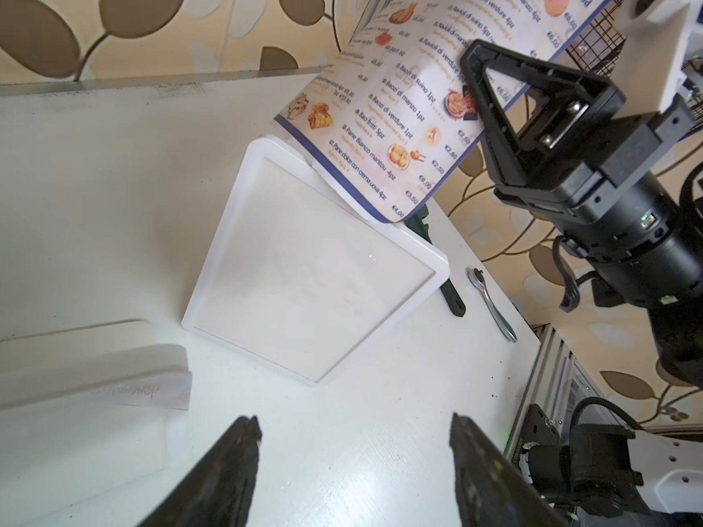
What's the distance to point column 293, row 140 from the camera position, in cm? 21.0 cm
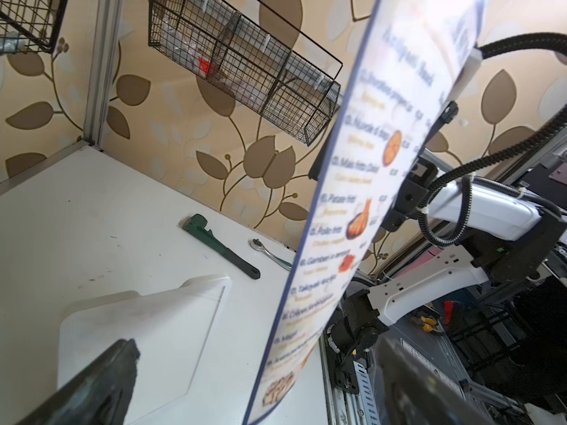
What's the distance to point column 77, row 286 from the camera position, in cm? 37.2 cm
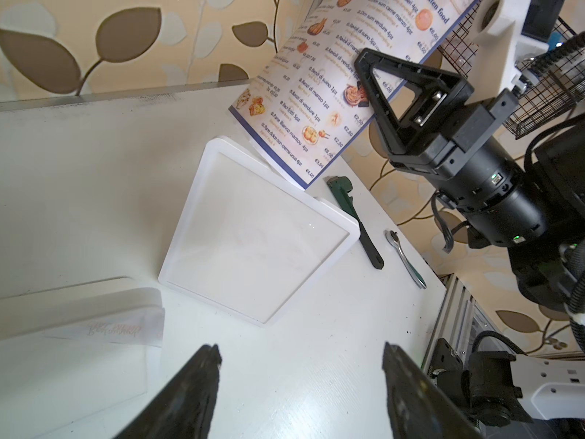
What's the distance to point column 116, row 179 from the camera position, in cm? 37.1 cm
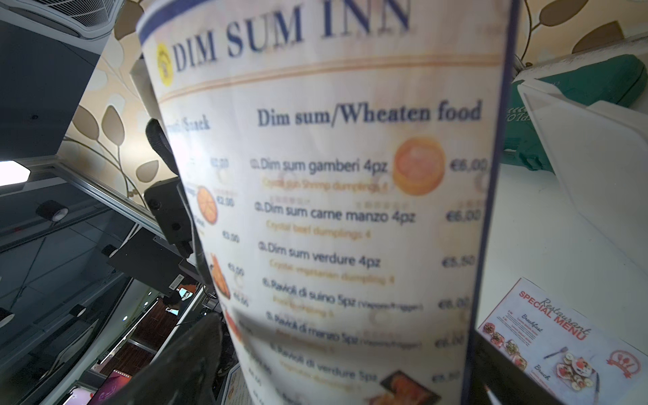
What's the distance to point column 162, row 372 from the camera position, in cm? 6.8 cm
